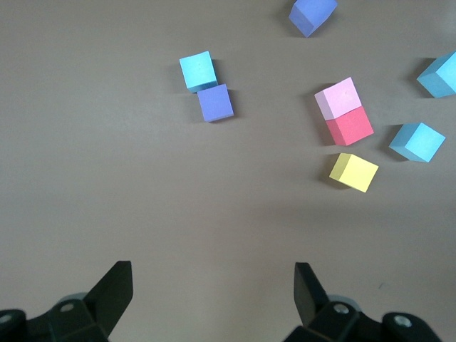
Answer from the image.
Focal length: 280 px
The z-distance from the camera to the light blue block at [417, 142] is 0.556 m.
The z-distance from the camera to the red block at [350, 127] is 0.554 m.
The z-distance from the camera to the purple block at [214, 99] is 0.556 m.
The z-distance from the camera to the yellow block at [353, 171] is 0.562 m.
